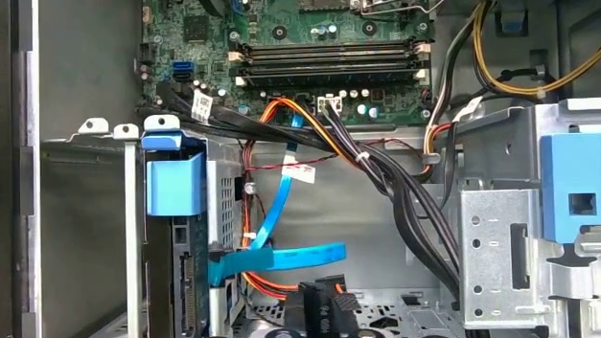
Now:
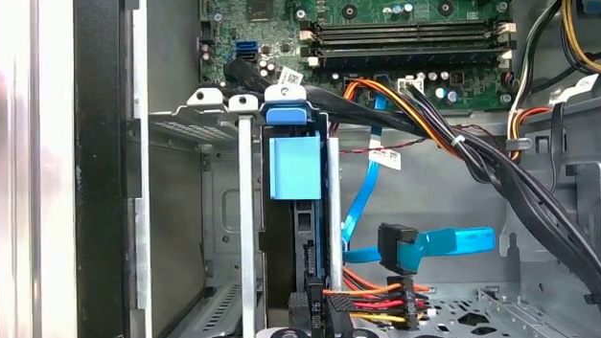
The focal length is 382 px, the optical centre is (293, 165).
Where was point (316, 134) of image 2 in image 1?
[193, 157]
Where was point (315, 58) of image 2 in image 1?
[241, 78]
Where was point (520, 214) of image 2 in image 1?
[400, 227]
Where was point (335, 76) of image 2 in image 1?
[262, 94]
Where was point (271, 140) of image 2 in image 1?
[149, 163]
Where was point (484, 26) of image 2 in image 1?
[403, 46]
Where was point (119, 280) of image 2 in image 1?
[10, 286]
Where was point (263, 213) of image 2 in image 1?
[145, 227]
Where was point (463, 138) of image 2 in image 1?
[367, 154]
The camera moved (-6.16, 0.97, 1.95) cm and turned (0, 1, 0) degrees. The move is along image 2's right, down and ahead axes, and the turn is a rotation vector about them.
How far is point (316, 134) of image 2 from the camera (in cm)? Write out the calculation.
Same point in image 1: (193, 157)
Lens distortion: small
Corrected for the turn = (193, 157) rotated by (0, -1, 0) degrees = (186, 157)
Shift in x = 186 - 316 = -130 px
Pixels from centre = 186 - 293 = -107 px
Depth = (focal length · move right - pixels from centre · move ahead) / shift = (382 · (-6.16) - (-107) · 1.95) / (-130) = (-2353.12 - (-208.65)) / (-130) = -2144.47 / (-130) = 16.5 cm
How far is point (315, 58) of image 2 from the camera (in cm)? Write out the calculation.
Same point in image 1: (241, 78)
Lens distortion: small
Corrected for the turn = (241, 78) rotated by (0, -1, 0) degrees = (234, 78)
Shift in x = 234 - 315 = -81 px
Pixels from centre = 234 - 293 = -59 px
Depth = (focal length · move right - pixels from centre · move ahead) / shift = (382 · (-6.16) - (-59) · 1.95) / (-81) = (-2353.12 - (-115.05)) / (-81) = -2238.07 / (-81) = 27.6 cm
